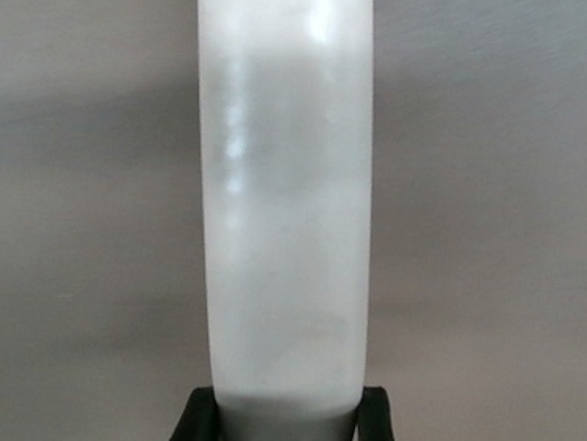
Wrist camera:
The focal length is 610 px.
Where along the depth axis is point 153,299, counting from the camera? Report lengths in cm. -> 25.0 centimetres.
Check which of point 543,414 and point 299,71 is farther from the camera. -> Point 543,414.
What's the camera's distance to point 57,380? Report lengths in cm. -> 26.7 centimetres.
